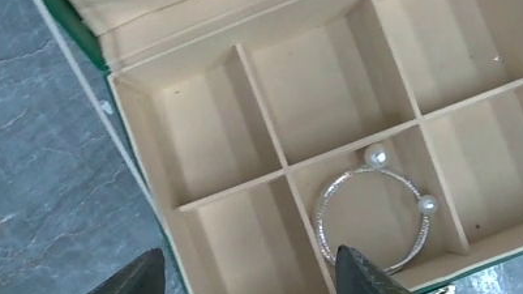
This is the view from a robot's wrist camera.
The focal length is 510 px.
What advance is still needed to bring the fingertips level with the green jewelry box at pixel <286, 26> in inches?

about 7.4 in

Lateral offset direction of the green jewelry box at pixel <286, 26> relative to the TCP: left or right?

right

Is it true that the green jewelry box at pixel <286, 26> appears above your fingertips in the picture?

yes

